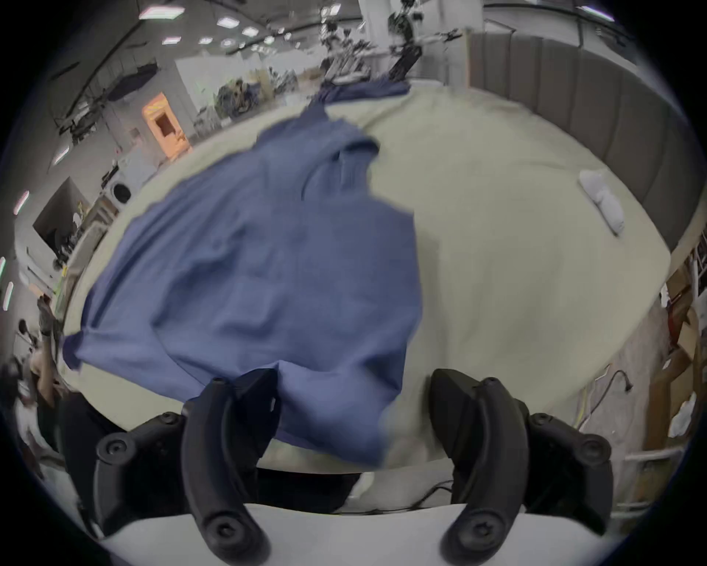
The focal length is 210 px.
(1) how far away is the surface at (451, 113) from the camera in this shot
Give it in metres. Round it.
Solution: 0.28
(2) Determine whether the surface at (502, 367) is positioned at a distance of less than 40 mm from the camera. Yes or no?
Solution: no
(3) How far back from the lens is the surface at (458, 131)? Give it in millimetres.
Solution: 228
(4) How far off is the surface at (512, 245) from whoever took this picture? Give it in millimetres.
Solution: 122
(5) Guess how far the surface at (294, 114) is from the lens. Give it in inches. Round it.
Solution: 16
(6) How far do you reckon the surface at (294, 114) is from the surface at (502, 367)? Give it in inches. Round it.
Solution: 24
